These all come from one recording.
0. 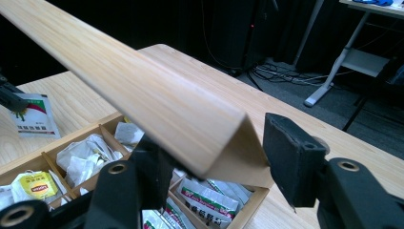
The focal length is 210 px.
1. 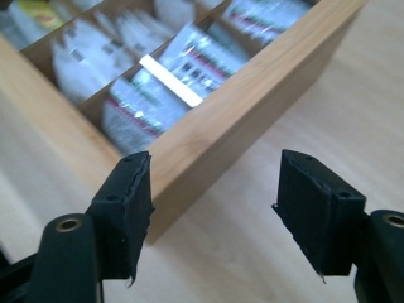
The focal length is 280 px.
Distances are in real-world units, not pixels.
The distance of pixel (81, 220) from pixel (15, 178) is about 0.2 m.
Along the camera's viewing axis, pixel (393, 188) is 0.2 m out.
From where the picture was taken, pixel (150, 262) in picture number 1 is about 0.2 m away.
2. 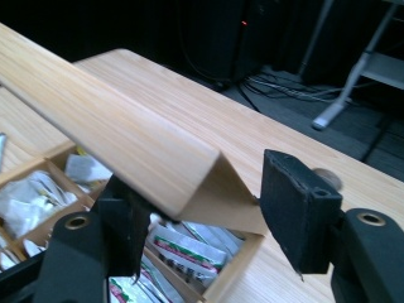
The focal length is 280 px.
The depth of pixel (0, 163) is 0.4 m.
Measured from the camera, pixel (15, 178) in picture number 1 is 0.2 m away.
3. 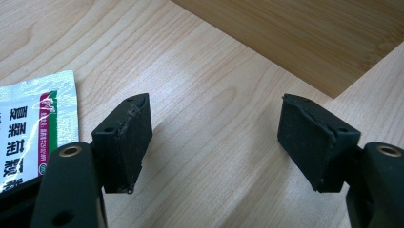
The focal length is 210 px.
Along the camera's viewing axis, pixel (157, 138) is 0.1 m out.
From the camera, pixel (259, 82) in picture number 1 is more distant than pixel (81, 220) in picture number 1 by 0.1 m.
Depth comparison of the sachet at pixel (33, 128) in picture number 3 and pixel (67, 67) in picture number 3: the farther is pixel (67, 67) in picture number 3.
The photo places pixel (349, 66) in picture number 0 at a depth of 1.7 m.
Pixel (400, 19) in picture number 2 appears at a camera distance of 1.8 m.
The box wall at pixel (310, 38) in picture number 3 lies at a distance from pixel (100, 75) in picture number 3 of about 0.1 m.
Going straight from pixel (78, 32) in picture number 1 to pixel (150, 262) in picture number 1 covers 0.2 m.
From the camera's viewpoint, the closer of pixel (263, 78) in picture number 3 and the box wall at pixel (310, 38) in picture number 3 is the box wall at pixel (310, 38) in picture number 3.
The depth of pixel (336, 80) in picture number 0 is 2.1 m.
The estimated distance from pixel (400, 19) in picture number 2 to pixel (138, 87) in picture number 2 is 1.9 m.
